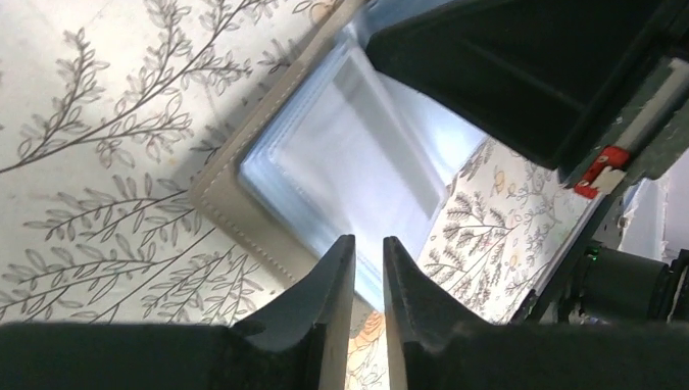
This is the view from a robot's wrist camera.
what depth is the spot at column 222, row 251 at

Depth: 149mm.

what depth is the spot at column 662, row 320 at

Depth: 309mm.

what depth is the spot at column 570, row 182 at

Depth: 137mm.

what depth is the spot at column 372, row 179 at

Depth: 172mm.

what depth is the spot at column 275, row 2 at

Depth: 144mm.

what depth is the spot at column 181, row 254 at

Depth: 140mm.

